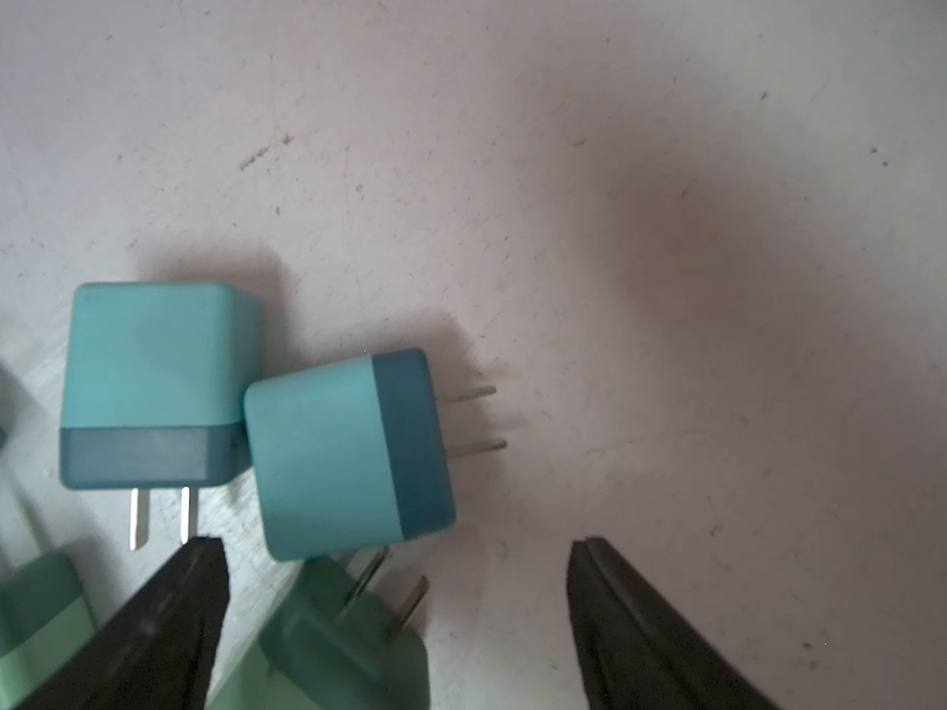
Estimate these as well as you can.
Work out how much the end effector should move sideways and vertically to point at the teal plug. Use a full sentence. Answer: Pointing the fingers straight at the teal plug calls for a shift of 0.015 m to the left and 0.016 m up.
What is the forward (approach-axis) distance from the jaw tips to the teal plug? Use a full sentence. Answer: Moving straight along its axis, the tool tip reaches the level of the teal plug after 0.015 m.
